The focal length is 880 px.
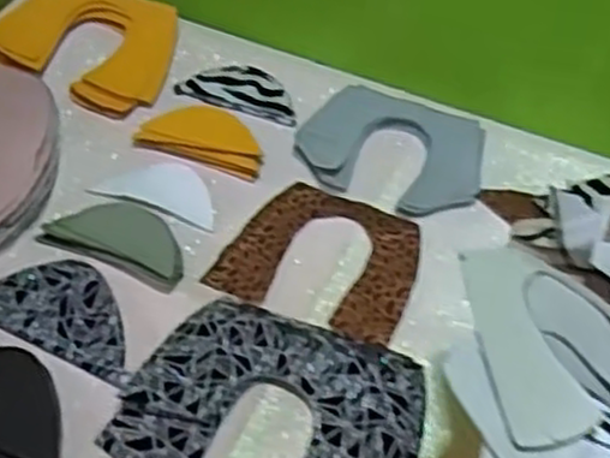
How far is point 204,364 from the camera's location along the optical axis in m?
0.60

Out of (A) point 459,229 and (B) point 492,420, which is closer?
(B) point 492,420

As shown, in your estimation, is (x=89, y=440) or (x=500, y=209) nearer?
(x=89, y=440)

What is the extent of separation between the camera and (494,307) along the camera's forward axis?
0.48 m

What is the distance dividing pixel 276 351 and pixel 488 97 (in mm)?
301

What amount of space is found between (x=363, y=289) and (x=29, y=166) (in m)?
0.28

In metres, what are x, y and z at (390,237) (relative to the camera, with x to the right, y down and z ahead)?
(0.067, 0.007, 0.689)

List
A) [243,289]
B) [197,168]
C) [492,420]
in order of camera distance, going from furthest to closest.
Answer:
[197,168] > [243,289] > [492,420]

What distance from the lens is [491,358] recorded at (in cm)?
45.8

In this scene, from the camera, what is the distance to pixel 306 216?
27.73 inches

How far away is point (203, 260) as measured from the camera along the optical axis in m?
0.67

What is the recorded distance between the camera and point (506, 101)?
745 millimetres

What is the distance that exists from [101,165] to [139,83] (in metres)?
0.10

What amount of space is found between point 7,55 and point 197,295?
0.30 m

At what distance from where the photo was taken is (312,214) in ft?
2.32

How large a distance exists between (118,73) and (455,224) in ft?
1.10

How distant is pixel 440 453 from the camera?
0.57 metres

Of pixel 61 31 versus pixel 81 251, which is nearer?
pixel 81 251

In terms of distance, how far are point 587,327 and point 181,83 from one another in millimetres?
440

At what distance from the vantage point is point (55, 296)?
0.65m

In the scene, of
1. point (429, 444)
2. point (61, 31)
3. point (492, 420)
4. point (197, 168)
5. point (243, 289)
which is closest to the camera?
point (492, 420)

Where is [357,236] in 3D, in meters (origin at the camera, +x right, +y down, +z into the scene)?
(0.041, 0.006, 0.690)

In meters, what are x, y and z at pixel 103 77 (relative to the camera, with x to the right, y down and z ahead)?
(-0.179, -0.135, 0.795)
